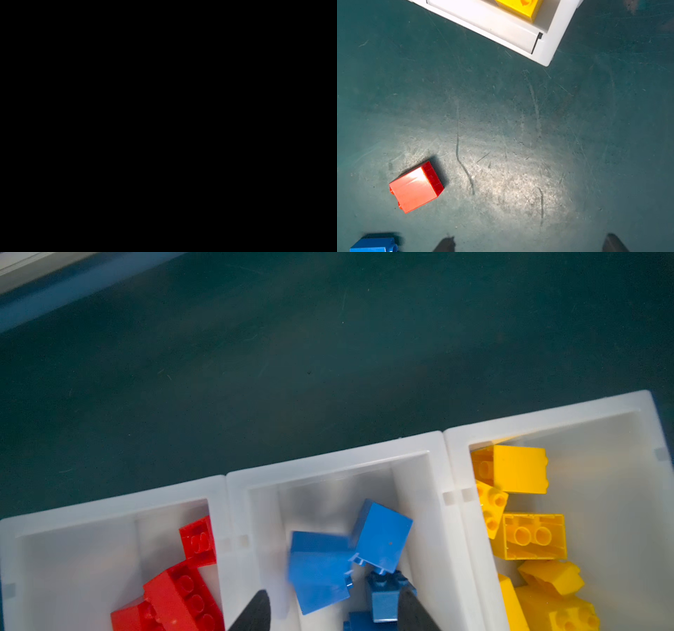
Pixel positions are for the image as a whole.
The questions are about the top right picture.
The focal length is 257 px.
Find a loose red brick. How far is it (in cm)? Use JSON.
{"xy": [416, 187], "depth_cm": 24.3}
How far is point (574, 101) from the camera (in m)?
0.236
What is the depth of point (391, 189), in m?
0.245
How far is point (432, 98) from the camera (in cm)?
24.5
